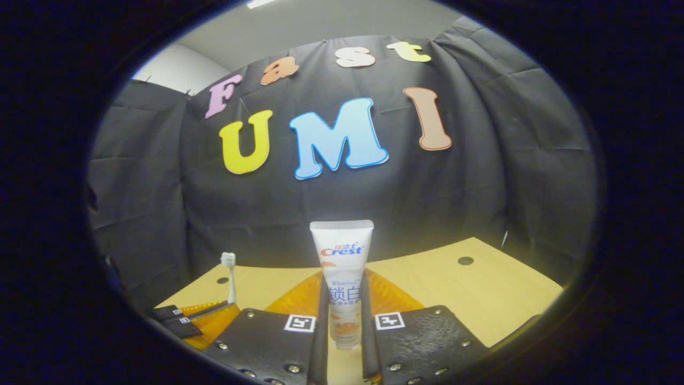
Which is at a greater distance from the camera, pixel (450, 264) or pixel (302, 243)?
pixel (302, 243)
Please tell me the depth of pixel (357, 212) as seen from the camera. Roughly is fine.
62 cm
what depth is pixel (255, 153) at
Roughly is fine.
67 cm
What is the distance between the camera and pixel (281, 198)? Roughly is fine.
66 cm
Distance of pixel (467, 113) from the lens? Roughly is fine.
53 cm
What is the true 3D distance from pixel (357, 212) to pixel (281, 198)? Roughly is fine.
31 cm
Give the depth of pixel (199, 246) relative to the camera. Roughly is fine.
65 cm
